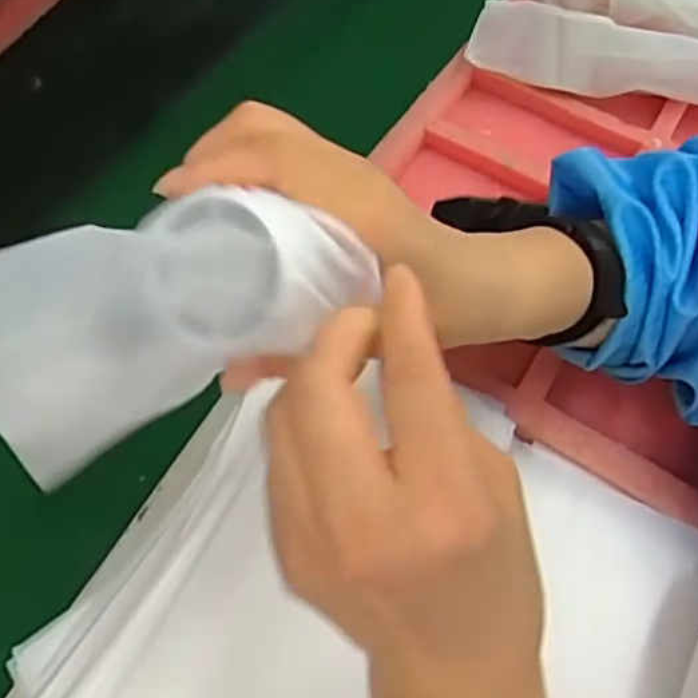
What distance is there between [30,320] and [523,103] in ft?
1.41

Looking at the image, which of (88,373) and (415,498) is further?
(88,373)

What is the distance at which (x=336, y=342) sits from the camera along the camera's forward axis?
23.0 cm

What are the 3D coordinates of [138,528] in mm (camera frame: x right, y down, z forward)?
(-110, 90, 414)

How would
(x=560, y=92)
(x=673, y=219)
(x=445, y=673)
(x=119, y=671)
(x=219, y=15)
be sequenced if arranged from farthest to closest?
(x=219, y=15) → (x=560, y=92) → (x=673, y=219) → (x=119, y=671) → (x=445, y=673)

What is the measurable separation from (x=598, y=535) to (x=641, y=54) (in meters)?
0.33

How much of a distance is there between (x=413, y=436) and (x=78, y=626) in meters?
0.25

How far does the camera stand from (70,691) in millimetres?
351

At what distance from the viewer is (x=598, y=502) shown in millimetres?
412

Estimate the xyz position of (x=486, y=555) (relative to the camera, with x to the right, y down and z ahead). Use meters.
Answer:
(0.036, 0.052, 0.211)

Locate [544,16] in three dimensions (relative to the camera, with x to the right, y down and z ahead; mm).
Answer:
(148, -250, 537)

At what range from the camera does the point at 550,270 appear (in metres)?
0.34

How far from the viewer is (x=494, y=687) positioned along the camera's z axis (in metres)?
0.24

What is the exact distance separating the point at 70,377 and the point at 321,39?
725 mm

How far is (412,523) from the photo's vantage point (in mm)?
209

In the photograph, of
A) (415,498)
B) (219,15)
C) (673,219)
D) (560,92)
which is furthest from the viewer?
(219,15)

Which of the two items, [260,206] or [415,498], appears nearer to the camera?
[415,498]

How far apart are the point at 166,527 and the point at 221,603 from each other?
0.192 ft

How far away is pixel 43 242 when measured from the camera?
271 mm

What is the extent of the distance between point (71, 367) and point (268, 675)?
0.16 meters

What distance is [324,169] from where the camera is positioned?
26.3 cm

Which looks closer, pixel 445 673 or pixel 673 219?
pixel 445 673

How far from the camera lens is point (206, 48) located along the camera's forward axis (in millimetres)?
840
